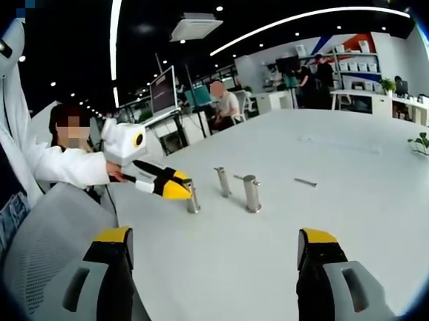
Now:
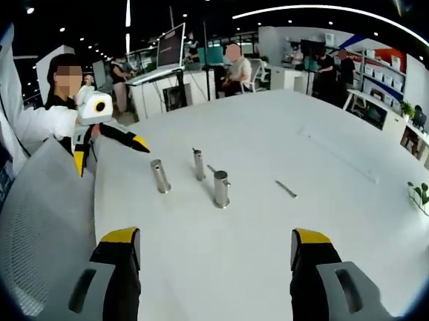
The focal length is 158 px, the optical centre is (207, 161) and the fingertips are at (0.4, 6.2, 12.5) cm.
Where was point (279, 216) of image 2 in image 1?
[306, 206]
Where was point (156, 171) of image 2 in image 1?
[188, 189]
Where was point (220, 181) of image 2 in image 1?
[250, 183]
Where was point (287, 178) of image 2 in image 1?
[303, 173]
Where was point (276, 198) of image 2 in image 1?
[300, 192]
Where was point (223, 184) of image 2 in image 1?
[253, 186]
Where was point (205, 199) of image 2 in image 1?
[237, 208]
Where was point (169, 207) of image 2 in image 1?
[204, 223]
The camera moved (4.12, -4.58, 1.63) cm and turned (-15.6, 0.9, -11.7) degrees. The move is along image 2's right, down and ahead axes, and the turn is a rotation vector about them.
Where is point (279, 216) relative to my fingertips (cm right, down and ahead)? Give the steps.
In image 1: (306, 206)
Lens distortion: too large to triangulate
Depth by eye ~ 22.0 cm
Right of the camera ~ 11.3 cm
Down from the camera ~ 8.5 cm
From the fingertips = (right, down, depth) - fingertips = (11.3, 8.5, 22.0) - (0.4, 6.2, 12.5) = (10.9, 2.3, 9.5) cm
Between the fingers? no
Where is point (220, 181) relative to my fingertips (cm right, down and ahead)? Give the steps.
In image 1: (250, 183)
Lens distortion: small
Corrected for the turn = (250, 183) rotated by (15.6, -0.9, 11.7) degrees = (246, 148)
Parallax in y = 148 - 181 = -33 px
Pixels from centre = 148 - 161 = -13 px
Depth = (focal length * move down - pixels from centre * move ahead) / parallax = (158 * (-4.58) - (-13) * 1.63) / (-33) = (-723.64 - (-21.19)) / (-33) = -702.45 / (-33) = 21.3 cm
Right of the camera = (x - centre x) * depth / focal length = (220 - 207) * 21.3 / 158 = 1.8 cm
Down from the camera = (y - centre y) * depth / focal length = (181 - 161) * 21.3 / 158 = 2.7 cm
From the fingertips = (right, down, depth) - fingertips = (1.8, 2.7, 21.3) - (0.4, 6.2, 12.5) = (1.4, -3.5, 8.8) cm
Between the fingers? no
